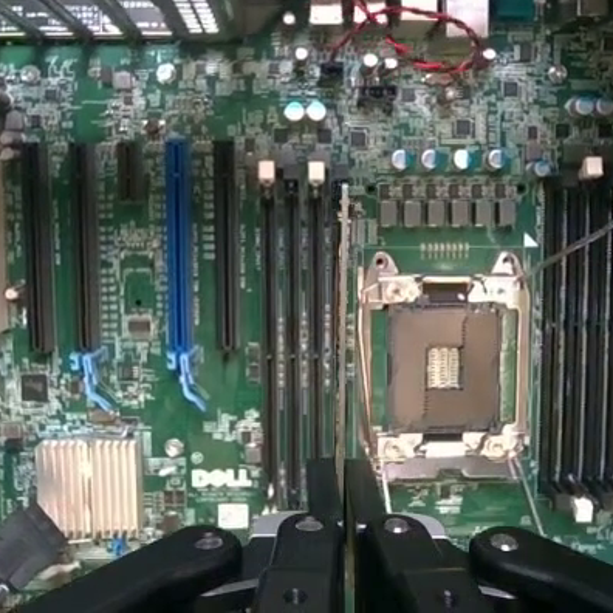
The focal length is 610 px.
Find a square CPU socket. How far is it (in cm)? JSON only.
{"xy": [445, 349], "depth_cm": 27.5}
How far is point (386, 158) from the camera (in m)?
0.270
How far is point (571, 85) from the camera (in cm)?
27.0
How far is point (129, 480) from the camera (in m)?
0.271
